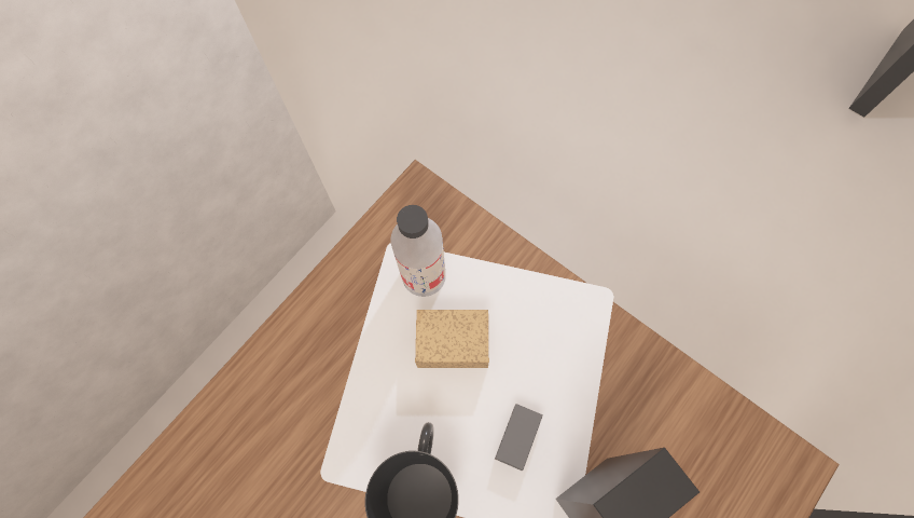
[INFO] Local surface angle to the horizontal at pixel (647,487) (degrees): 0
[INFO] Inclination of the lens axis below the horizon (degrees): 70
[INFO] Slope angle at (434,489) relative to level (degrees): 0
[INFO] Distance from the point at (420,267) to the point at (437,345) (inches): 4
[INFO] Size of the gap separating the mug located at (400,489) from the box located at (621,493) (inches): 4
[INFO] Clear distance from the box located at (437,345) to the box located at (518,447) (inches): 2
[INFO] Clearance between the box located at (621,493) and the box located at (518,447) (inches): 2
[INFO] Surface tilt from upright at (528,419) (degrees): 90
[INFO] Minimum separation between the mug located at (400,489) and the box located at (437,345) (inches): 3
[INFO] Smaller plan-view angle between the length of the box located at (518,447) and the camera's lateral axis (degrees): 67
